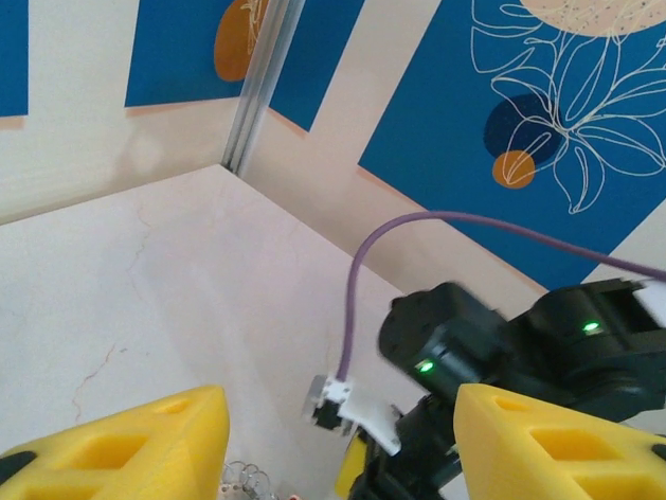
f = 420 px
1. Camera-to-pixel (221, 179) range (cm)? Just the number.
76.7
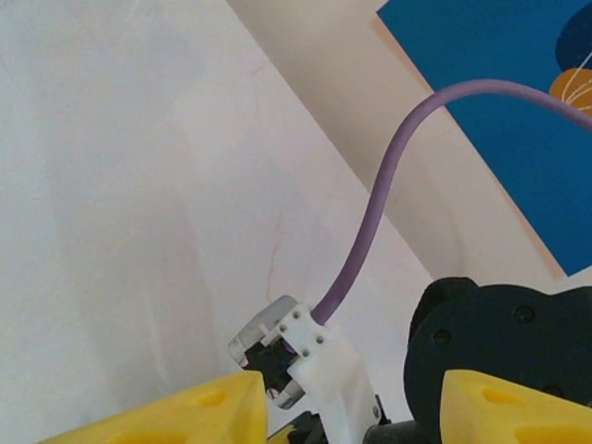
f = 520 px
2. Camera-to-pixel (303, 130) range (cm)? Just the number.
61.2
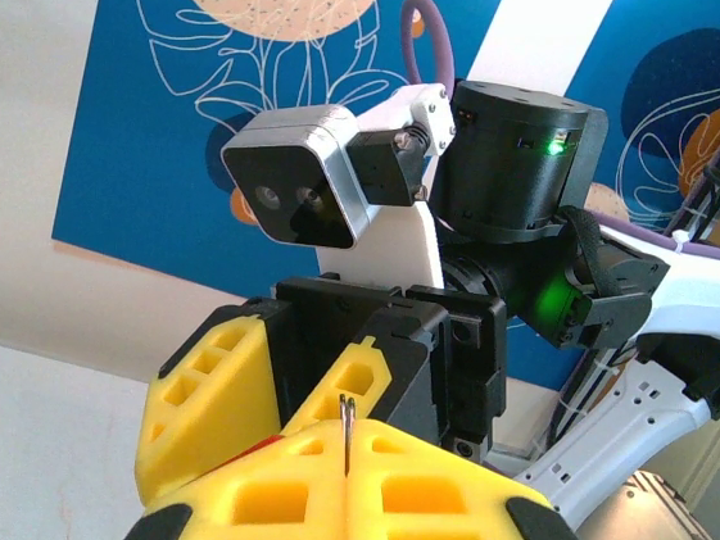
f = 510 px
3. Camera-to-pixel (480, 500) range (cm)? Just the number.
6.5
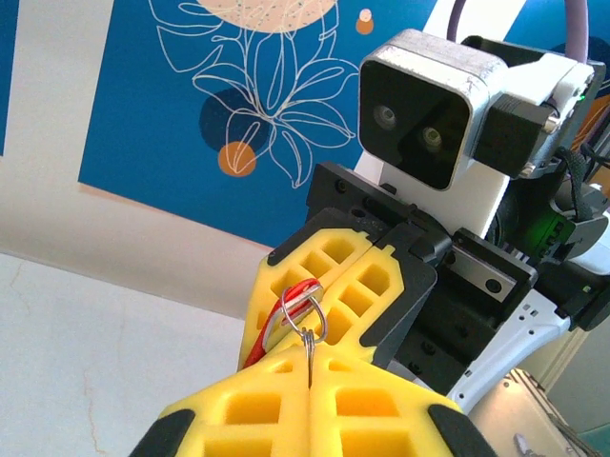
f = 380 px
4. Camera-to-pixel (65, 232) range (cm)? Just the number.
64.4
